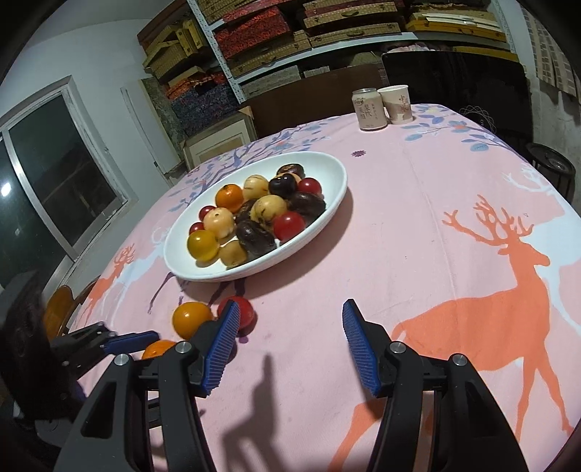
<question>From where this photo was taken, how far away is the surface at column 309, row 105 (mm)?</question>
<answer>1134</answer>
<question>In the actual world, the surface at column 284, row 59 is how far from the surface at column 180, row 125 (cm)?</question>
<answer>101</answer>
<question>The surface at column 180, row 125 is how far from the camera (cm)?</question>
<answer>147</answer>
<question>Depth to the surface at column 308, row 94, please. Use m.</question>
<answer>1.09</answer>
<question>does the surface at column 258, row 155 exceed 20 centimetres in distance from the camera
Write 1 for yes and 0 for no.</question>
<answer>1</answer>
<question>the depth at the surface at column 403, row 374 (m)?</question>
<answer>0.06</answer>
